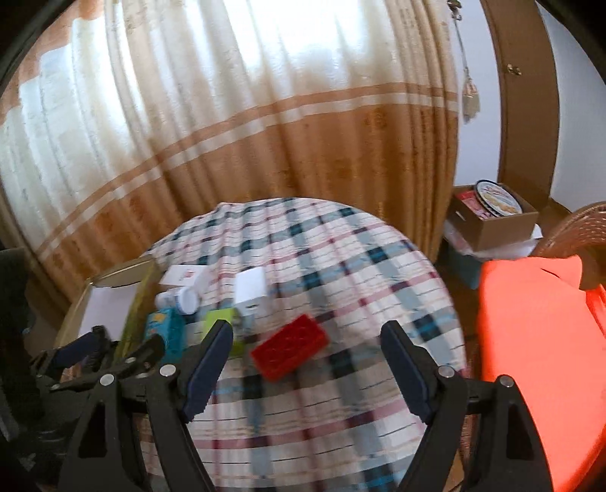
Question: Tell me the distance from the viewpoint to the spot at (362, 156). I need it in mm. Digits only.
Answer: 663

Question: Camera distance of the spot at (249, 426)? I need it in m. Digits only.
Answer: 0.154

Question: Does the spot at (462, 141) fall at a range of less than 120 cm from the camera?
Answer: Yes.

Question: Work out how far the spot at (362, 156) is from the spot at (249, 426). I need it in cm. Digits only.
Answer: 72.4

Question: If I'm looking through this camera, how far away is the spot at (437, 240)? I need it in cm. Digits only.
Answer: 82.6

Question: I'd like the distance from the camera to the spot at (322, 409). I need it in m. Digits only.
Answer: 0.154

